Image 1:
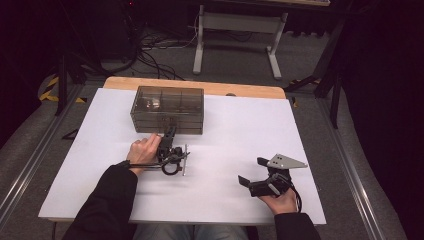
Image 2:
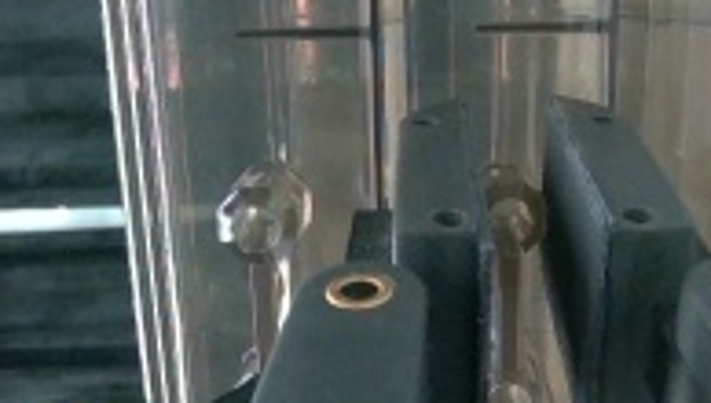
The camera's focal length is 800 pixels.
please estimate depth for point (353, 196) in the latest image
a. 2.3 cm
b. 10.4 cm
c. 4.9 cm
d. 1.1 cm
b

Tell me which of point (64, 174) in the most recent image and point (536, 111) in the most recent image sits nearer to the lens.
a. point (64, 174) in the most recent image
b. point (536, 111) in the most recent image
b

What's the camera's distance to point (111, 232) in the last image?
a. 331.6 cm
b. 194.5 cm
b

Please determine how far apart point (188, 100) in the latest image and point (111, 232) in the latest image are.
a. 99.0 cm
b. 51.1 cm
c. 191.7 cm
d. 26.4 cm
c

